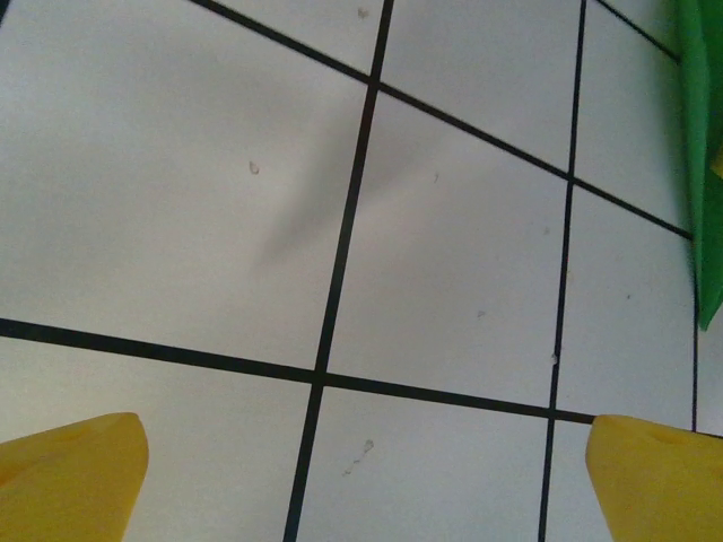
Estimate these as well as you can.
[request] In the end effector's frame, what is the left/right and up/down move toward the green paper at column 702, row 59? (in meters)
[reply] right 0.181m, up 0.070m
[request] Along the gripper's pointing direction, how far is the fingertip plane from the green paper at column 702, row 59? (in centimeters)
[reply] roughly 19.6cm
